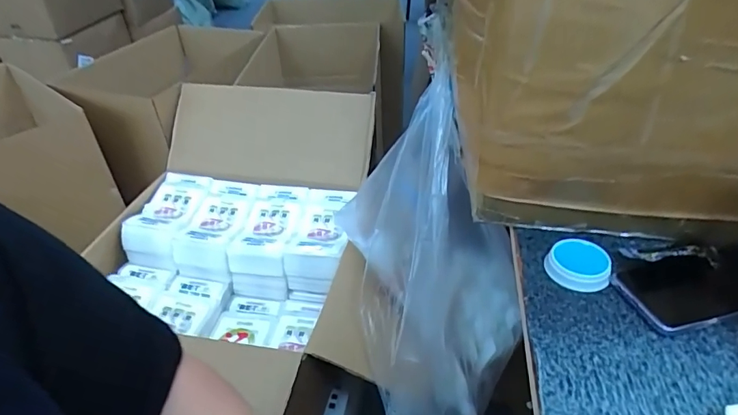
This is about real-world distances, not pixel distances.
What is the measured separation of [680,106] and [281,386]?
62.1cm

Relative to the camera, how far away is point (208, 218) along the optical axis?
1.09 metres

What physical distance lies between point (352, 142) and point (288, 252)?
1.102 ft

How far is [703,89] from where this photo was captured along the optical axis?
40.3cm

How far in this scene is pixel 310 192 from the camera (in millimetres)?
1097

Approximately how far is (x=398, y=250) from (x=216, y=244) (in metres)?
0.45

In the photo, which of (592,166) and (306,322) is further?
(306,322)

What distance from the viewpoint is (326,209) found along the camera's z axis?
105.7 cm

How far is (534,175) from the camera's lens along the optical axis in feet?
1.63

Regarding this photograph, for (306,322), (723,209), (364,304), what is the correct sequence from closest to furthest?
(723,209) < (364,304) < (306,322)

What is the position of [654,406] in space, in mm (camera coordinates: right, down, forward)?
(225, 156, 366)

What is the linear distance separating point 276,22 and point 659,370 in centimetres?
177.7

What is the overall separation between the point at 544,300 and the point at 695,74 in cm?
23.6

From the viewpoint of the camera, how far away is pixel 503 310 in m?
0.75

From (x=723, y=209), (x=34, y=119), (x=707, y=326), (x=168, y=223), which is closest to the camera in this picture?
(x=707, y=326)

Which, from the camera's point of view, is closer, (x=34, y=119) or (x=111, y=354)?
(x=111, y=354)

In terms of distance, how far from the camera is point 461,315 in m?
0.79

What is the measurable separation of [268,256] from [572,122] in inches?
27.28

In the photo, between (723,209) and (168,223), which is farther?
(168,223)

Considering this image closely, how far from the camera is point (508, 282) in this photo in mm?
748

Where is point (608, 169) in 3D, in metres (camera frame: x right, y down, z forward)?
(0.243, -0.038, 0.472)

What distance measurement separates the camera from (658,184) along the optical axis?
1.500 feet

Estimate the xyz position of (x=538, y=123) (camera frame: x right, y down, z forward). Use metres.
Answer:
(0.168, -0.083, 0.460)
